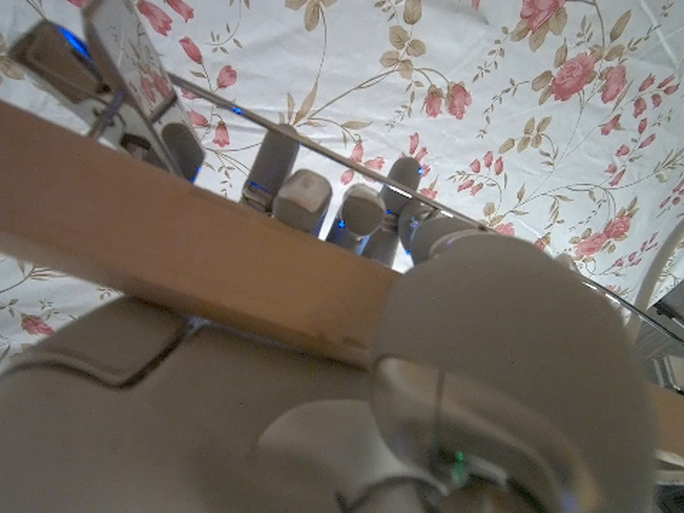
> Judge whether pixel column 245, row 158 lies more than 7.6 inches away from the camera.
Yes.
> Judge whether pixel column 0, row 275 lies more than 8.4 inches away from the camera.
Yes.
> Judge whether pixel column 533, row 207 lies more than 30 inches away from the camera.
No.
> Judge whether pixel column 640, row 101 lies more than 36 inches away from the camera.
No.
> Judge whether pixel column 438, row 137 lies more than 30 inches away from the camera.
No.
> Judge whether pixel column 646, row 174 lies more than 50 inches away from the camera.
No.
